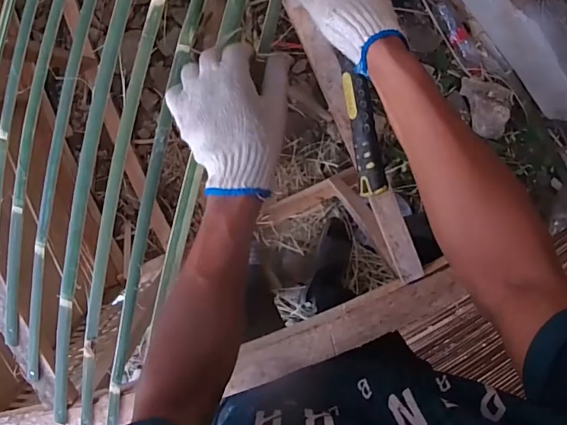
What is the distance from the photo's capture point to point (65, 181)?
51.74 inches

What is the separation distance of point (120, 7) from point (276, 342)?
1.348 feet

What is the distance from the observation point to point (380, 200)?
50.2 centimetres

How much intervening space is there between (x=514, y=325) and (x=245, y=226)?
0.249 m

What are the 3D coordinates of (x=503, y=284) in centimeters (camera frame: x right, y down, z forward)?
(16.4, 5.8, 32.5)

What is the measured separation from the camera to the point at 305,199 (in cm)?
128.6

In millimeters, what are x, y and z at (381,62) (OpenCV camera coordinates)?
(83, -124, 374)

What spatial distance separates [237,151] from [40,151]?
1.237 metres

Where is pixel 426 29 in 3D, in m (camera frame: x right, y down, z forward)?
(0.411, -0.511, 1.218)

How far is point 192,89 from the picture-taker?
1.410 feet

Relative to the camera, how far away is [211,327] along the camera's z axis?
398mm

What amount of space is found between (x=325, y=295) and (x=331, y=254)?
4.54 inches

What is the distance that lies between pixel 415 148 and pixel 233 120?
163mm

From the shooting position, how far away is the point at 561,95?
1007 millimetres

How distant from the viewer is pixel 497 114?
1.171 meters

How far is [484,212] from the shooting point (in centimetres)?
33.7

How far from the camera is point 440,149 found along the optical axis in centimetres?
35.7
